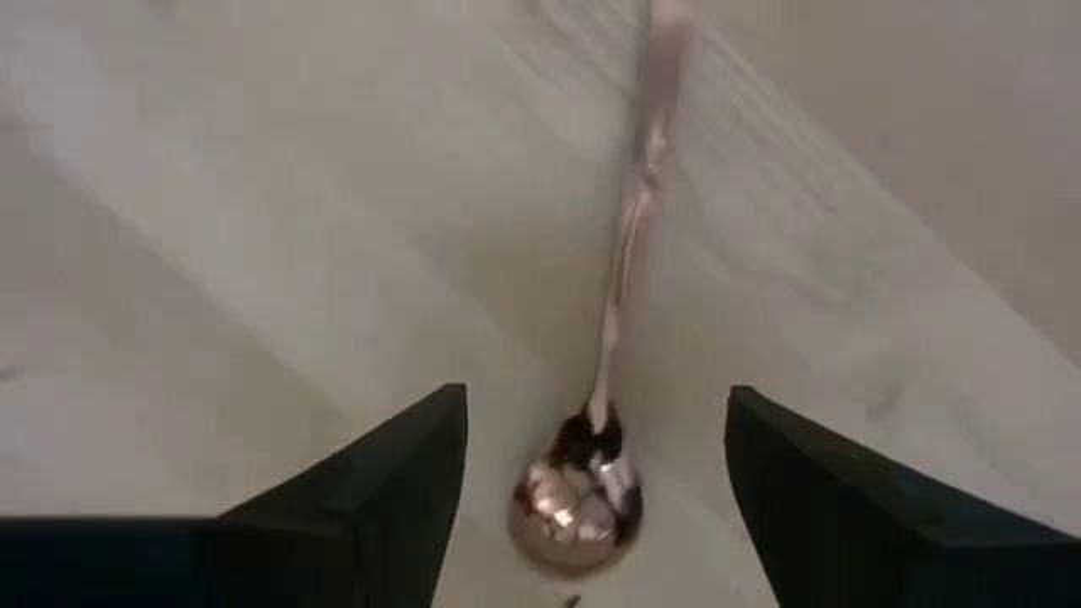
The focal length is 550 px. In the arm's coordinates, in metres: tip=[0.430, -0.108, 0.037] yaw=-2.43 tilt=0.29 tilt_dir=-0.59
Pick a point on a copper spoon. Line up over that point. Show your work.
Copper spoon: pixel (590, 456)
Where the gripper would land: (591, 362)
Gap right in the image ≈ 0.000 m
Gap up in the image ≈ -0.026 m
Image right, in the arm's axes = (cos(yaw), sin(yaw)) = (cos(-2.43), sin(-2.43)) = (-0.757, -0.653)
Image up, in the arm's axes = (-sin(yaw), cos(yaw)) = (0.653, -0.757)
Move = gap right × image right + gap up × image up = 0.000 × (-0.757, -0.653) + (-0.026) × (0.653, -0.757) = (-0.017, 0.020) m
Goal = tip + move = (0.430, -0.108) + (-0.017, 0.020) = (0.413, -0.088) m
Length of the move = √((-0.017)² + 0.020²) = 0.026 m
Lined up to begin with (within 0.02 m)? 0.026 ≥ 0.02, so no
